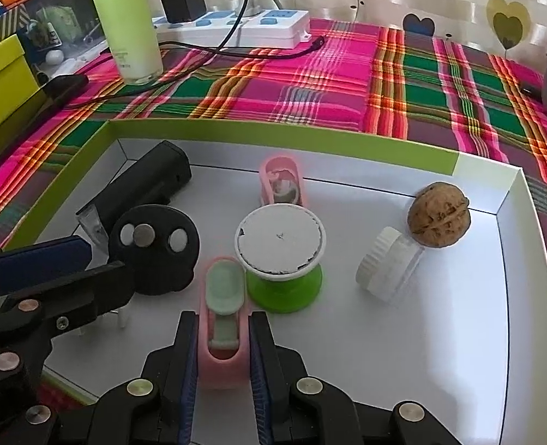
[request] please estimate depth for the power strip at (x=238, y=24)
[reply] 32.0 cm
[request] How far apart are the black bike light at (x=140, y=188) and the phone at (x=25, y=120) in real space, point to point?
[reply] 23.6 cm
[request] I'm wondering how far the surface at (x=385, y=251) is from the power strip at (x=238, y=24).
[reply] 30.9 cm
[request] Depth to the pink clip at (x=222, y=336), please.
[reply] 10.7 cm
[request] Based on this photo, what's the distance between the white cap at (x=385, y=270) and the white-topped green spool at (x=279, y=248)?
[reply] 4.3 cm
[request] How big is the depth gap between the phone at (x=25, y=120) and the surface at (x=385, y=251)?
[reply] 14.4 cm
